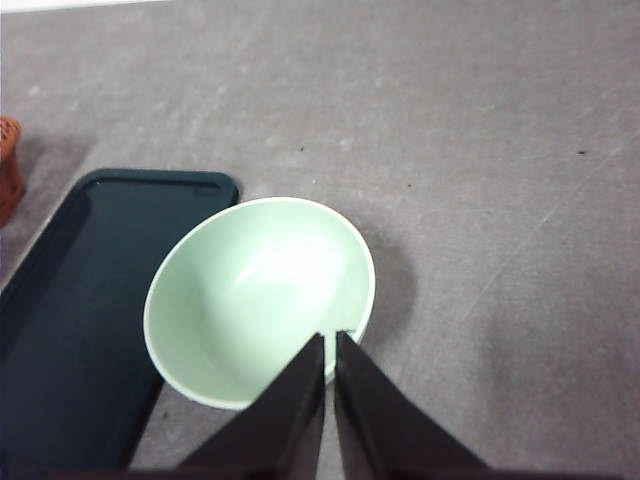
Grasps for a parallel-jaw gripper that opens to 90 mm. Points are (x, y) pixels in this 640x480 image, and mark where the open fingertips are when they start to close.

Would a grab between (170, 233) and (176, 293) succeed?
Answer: No

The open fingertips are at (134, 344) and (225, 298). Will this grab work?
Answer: Yes

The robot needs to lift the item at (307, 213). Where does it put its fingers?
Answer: [[151, 369], [209, 334]]

